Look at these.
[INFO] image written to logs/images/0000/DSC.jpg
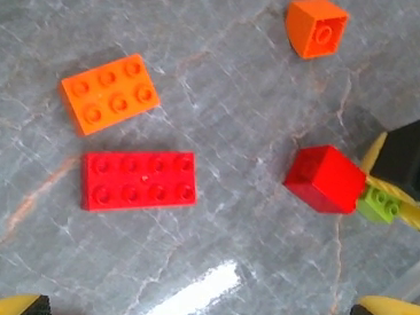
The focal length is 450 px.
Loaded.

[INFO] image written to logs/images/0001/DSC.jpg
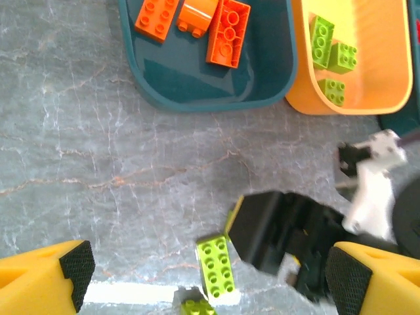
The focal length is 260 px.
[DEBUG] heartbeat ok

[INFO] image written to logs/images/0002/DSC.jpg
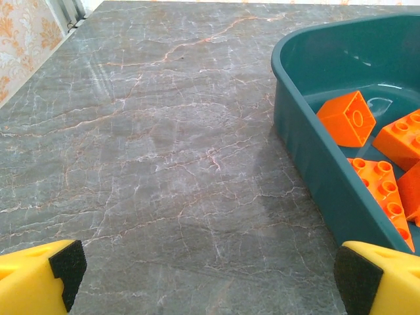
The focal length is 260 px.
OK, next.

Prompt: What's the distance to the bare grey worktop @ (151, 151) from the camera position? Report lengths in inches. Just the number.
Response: 8.4

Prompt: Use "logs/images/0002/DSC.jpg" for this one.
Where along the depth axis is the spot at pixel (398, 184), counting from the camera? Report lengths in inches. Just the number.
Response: 6.6

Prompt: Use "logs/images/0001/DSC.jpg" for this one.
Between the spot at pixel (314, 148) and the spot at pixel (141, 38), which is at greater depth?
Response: spot at pixel (314, 148)

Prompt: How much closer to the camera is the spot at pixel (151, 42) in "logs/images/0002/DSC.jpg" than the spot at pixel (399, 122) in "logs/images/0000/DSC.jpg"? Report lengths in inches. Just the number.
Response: 2.1

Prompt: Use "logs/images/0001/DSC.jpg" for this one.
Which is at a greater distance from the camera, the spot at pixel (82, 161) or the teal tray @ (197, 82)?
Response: teal tray @ (197, 82)

